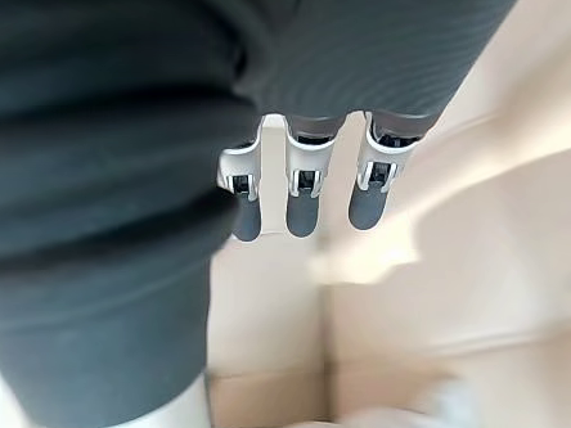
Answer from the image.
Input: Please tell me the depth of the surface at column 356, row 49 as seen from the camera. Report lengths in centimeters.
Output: Around 7.9cm.
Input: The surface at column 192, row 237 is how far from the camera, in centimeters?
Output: About 6.0cm from the camera.
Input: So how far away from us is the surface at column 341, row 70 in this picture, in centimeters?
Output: It's about 8.2cm away.
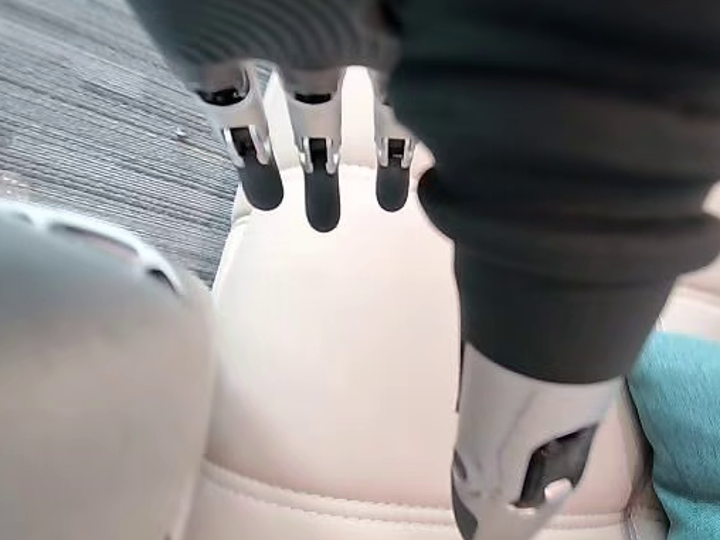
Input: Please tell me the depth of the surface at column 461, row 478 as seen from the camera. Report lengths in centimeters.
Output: Around 8.1cm.
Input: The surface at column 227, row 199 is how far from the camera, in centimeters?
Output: About 58.9cm from the camera.
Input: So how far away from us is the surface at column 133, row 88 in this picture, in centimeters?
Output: It's about 57.1cm away.
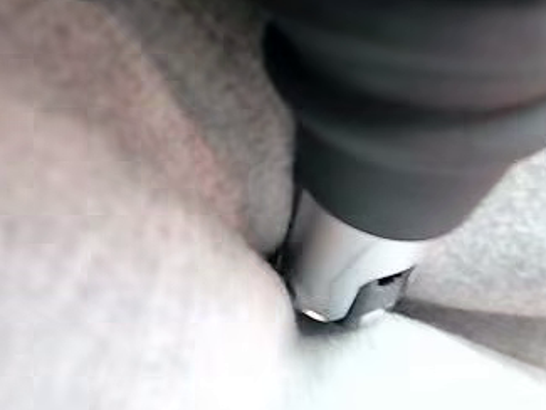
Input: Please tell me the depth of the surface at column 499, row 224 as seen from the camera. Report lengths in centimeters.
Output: Around 7.9cm.
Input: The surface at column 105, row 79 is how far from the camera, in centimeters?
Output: About 6.0cm from the camera.
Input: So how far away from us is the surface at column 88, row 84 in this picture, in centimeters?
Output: It's about 5.8cm away.
